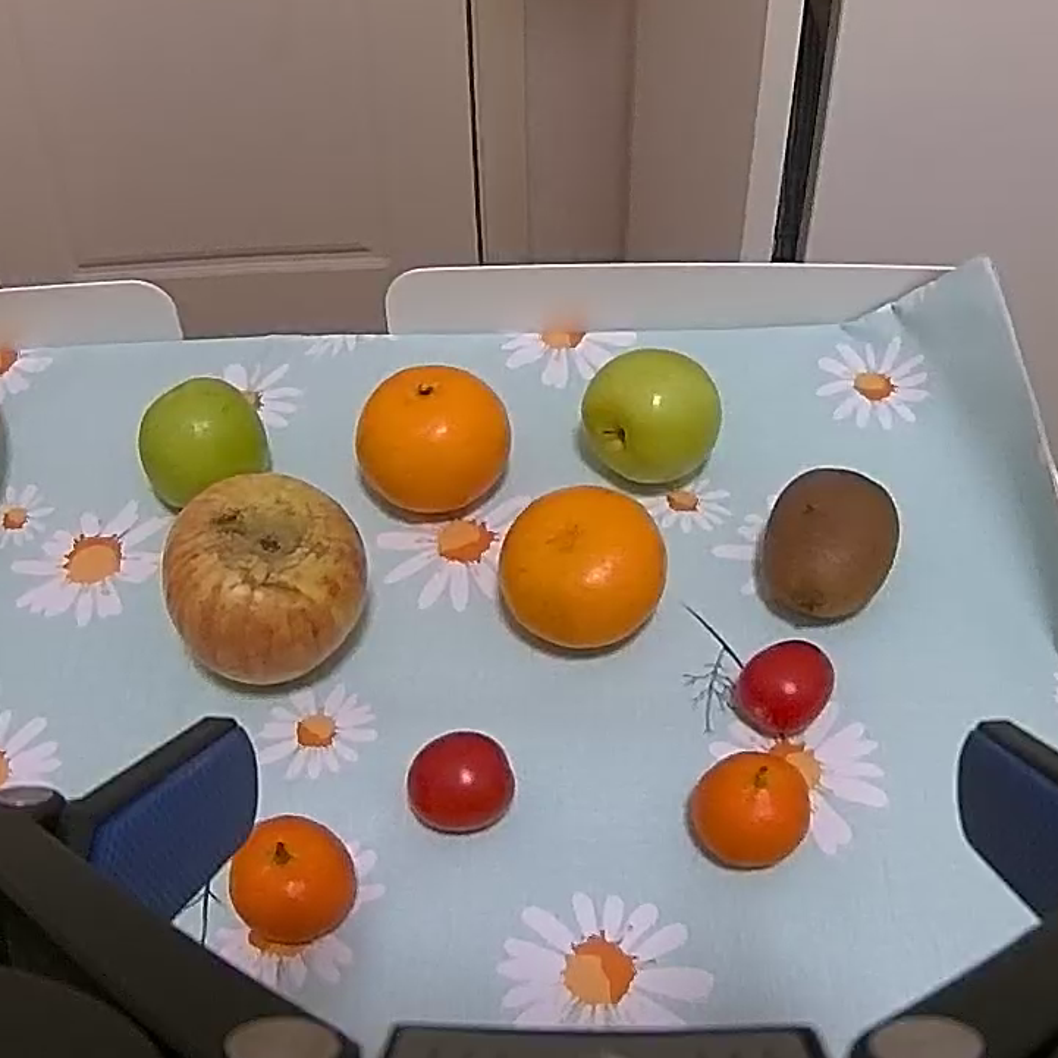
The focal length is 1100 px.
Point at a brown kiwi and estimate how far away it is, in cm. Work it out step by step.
Position in the image: (831, 546)
Edge pixels: (766, 525), (890, 572)
Span in pixels = sqrt((890 - 766)^2 + (572 - 525)^2) = 133 px
True span ≈ 4.9 cm
Distance = focal length * true span / span in pixels = 1100 * 4.9 / 133 = 40.5 cm
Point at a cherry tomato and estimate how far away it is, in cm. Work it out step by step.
Position in the image: (460, 781)
Edge pixels: (436, 738), (483, 831)
Span in pixels = sqrt((483 - 436)^2 + (831 - 738)^2) = 104 px
True span ≈ 3.3 cm
Distance = focal length * true span / span in pixels = 1100 * 3.3 / 104 = 34.9 cm
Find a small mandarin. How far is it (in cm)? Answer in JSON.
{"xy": [291, 879], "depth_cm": 29.6}
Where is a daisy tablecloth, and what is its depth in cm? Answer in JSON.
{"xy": [442, 979], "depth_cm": 30.2}
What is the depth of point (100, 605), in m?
0.40
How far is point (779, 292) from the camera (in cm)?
50.3
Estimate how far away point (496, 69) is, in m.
1.30
